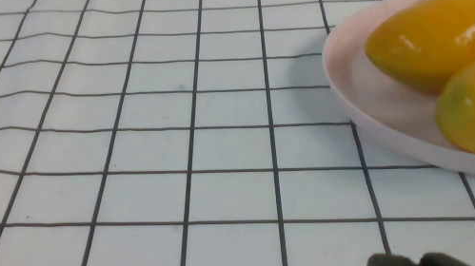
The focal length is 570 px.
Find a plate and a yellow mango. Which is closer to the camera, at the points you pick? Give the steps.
Plate: pixel (396, 115), depth ≈ 34.3 cm
Yellow mango: pixel (465, 110), depth ≈ 27.0 cm
Comparison: 27.0 < 34.3
Answer: yellow mango
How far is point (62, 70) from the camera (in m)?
0.415
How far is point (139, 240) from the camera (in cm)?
28.9
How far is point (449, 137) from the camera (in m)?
0.287
